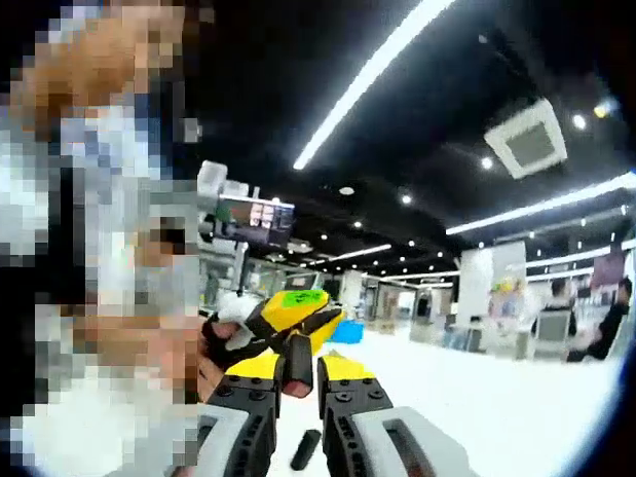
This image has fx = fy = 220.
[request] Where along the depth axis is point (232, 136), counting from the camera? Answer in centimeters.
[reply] about 279.2 cm
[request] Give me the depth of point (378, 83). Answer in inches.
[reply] about 69.2 in
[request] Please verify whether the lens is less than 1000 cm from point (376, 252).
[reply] yes
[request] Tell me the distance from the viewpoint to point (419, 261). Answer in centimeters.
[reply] about 531.8 cm
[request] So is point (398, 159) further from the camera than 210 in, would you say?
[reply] no
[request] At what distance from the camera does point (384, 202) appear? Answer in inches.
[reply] about 146.8 in
